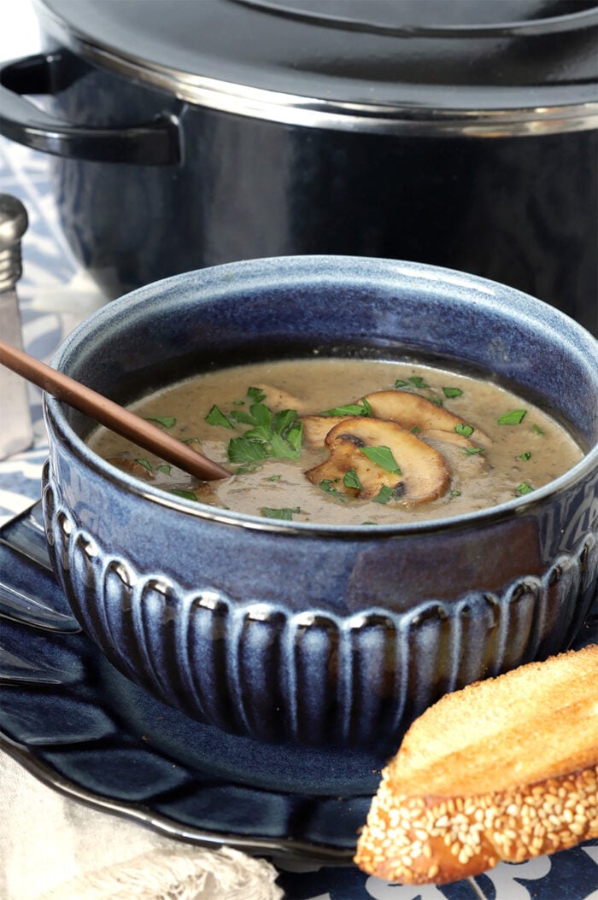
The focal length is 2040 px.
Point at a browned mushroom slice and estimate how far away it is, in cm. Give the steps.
Location: (374, 476)
Opposite edges: (329, 449), (449, 478)
Apparent size = √((449 − 329)² + (478 − 449)²) = 123 px
Physical size ≈ 3.2 cm
Distance from the camera = focal length × physical size ÷ apparent size = 2040 × 3.2 ÷ 123 = 53.1 cm
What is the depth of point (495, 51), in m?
0.606
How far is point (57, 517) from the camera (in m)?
0.497
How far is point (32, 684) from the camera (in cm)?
50.9
